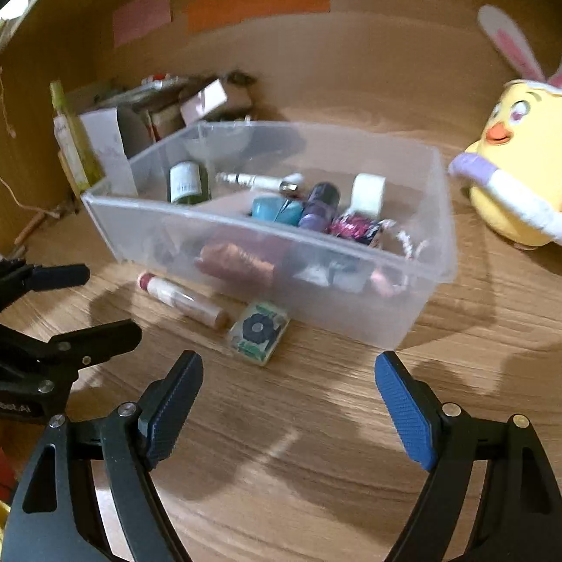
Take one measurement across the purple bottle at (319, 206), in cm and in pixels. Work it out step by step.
Physical size ≈ 2.3 cm
Edge pixels: (307, 202), (335, 213)
Size in pixels = sqrt((335 - 307)^2 + (213 - 202)^2) = 30 px
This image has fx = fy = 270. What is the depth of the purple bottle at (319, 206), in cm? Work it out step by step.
Distance from the camera = focal length * physical size / size in pixels = 270 * 2.3 / 30 = 20.7 cm
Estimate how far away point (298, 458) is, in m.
0.115
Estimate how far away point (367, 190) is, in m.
0.204
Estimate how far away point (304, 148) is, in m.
0.232
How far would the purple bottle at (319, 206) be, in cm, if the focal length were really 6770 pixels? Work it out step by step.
Distance from the camera = focal length * physical size / size in pixels = 6770 * 2.3 / 30 = 519.0 cm
